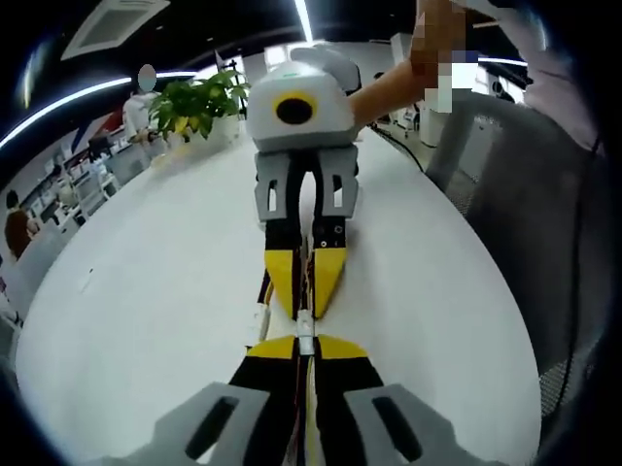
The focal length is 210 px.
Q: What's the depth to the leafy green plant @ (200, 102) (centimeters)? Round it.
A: Close to 47 cm.
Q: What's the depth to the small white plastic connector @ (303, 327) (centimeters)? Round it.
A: Close to 13 cm.
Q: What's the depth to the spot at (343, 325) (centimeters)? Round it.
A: Close to 13 cm.
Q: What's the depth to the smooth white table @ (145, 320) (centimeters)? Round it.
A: Close to 14 cm.
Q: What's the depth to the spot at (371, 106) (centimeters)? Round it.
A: Close to 22 cm.
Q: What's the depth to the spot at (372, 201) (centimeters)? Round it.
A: Close to 24 cm.
